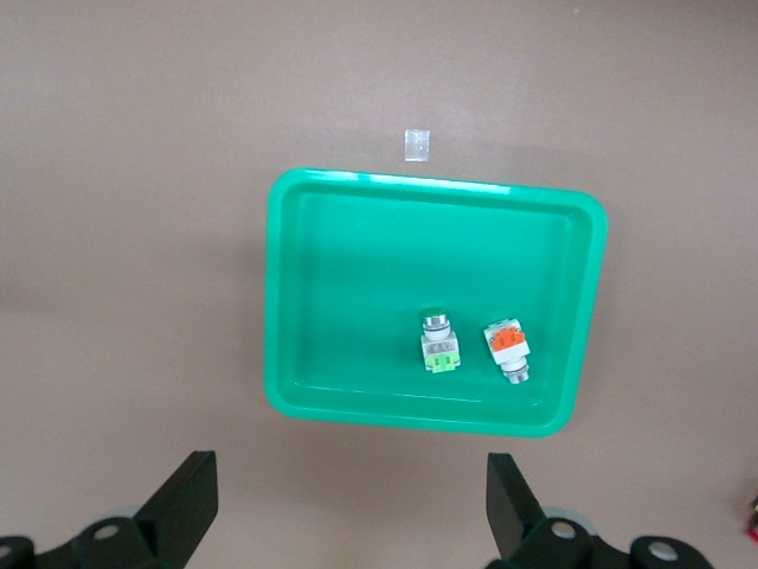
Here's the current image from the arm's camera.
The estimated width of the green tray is 33 cm.
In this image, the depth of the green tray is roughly 48 cm.
